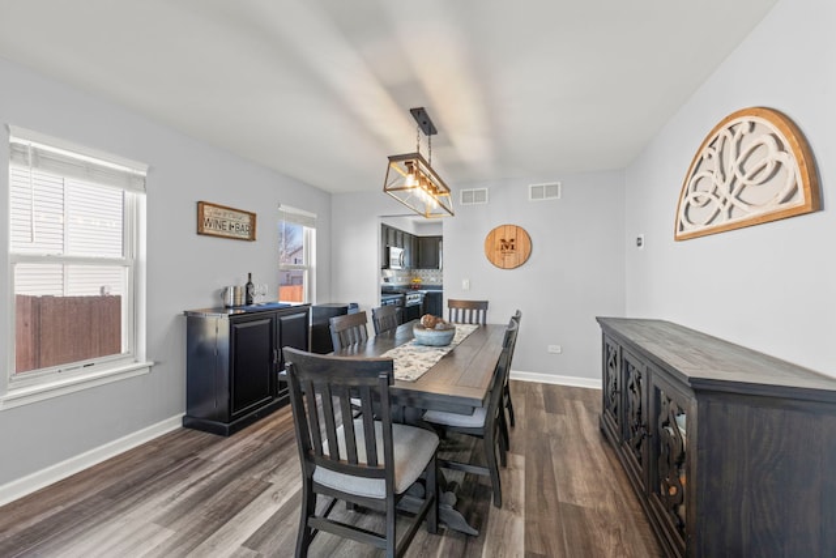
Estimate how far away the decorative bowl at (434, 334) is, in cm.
235.0
